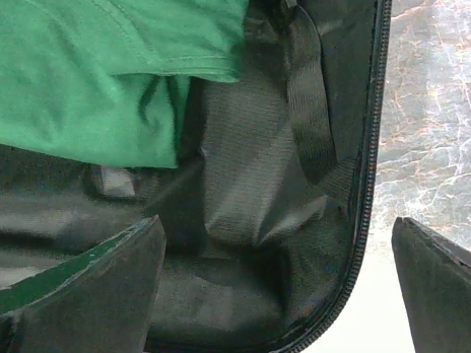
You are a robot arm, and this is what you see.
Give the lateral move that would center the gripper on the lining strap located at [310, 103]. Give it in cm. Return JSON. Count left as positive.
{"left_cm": -1.8}
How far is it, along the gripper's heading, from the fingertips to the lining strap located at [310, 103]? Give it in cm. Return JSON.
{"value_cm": 11.3}
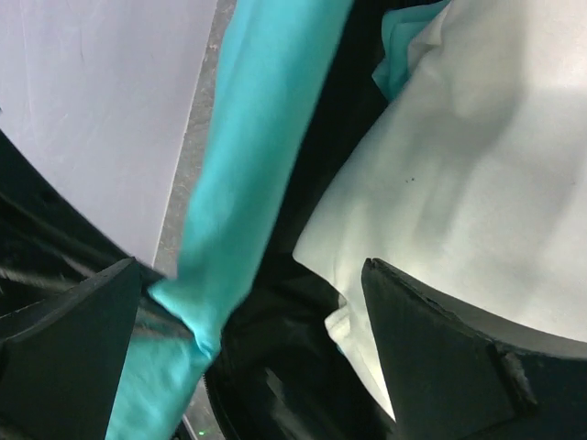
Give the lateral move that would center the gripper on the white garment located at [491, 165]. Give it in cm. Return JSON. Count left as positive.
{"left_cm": -9.7}
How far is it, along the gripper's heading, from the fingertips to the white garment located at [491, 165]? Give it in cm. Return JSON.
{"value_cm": 3.6}
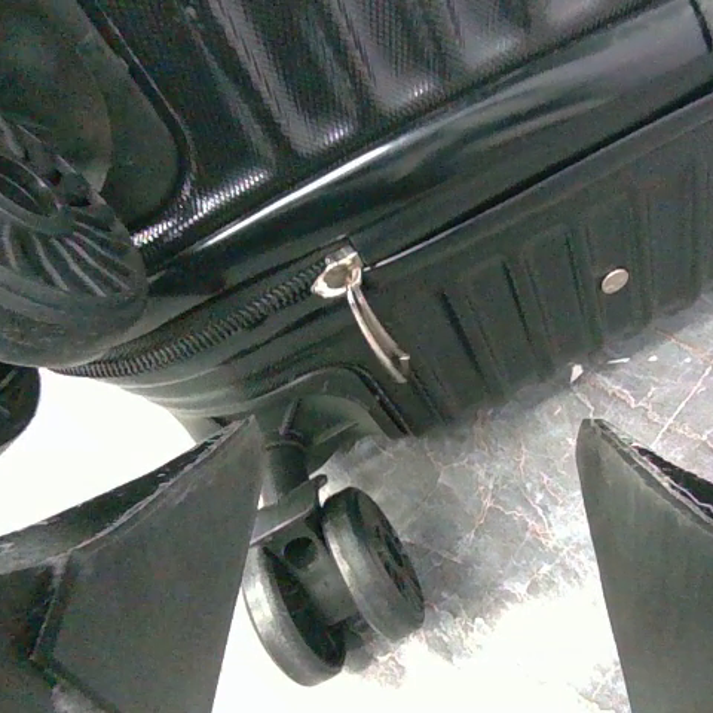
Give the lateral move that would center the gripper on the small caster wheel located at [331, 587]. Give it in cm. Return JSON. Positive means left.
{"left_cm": 2.7}
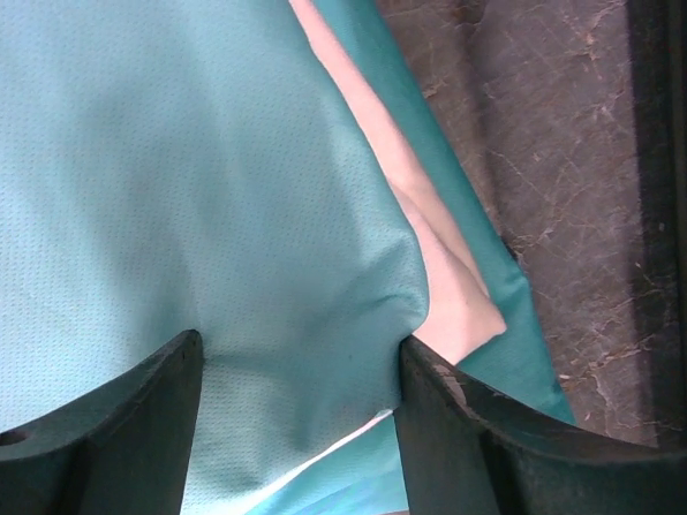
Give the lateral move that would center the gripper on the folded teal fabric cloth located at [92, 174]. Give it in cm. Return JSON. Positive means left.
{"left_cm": 5.6}
